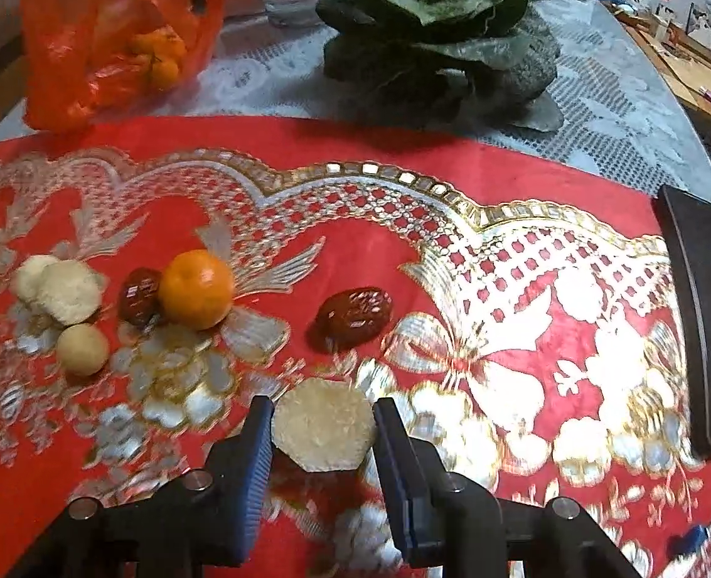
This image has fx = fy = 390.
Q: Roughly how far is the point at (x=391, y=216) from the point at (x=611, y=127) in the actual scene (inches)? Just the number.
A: 8.2
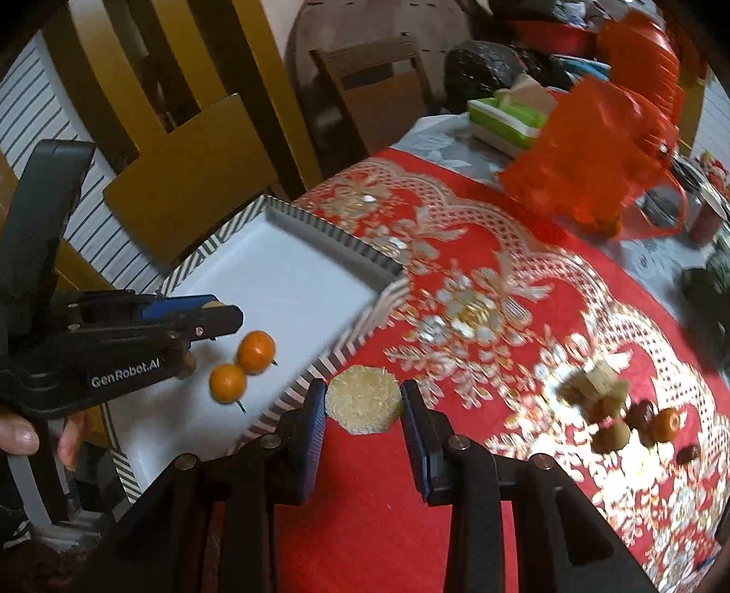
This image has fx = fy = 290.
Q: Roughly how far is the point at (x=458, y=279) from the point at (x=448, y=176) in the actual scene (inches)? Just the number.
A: 6.8
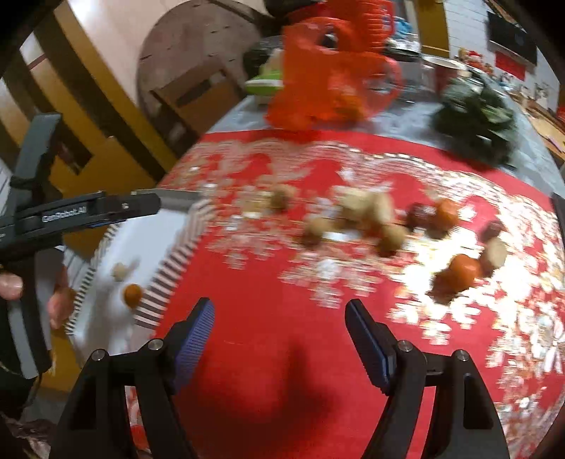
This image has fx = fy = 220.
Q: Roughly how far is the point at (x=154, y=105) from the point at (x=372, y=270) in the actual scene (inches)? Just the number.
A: 38.4
